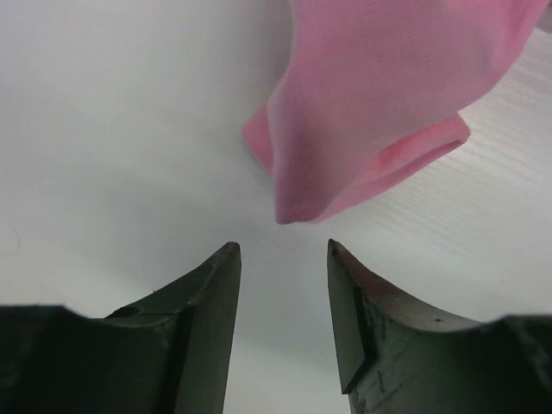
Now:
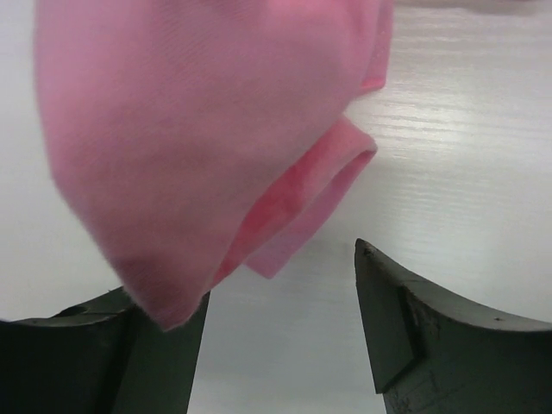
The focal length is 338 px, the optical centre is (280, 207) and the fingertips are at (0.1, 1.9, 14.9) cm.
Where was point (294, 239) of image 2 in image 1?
[354, 197]
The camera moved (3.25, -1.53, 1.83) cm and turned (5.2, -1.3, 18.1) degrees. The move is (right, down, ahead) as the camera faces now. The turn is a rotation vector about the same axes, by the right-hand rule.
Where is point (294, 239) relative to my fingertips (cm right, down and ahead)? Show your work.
Match in image 1: (354, 197)
Lens distortion: small
Without the rotation = (354, 197) rotated by (-5.2, 1.3, -18.1) degrees = (360, 203)
Parallax in x = 360 - 294 = 66 px
Pixels from centre = 360 - 280 = 80 px
Depth = (focal length · move right - pixels from centre · move ahead) / parallax = (338 · 3.25 - 80 · 1.83) / 66 = (1098.5 - 146.4) / 66 = 952.1 / 66 = 14.4 cm
Right of the camera = (x - centre x) · depth / focal length = (294 - 280) · 14.4 / 338 = 0.6 cm
Down from the camera = (y - centre y) · depth / focal length = (239 - 207) · 14.4 / 338 = 1.4 cm
From the fingertips = (right, down, depth) - fingertips = (0.6, 1.4, 14.4) - (0.1, 1.9, 14.9) = (0.5, -0.5, -0.5) cm
Between the fingers? yes
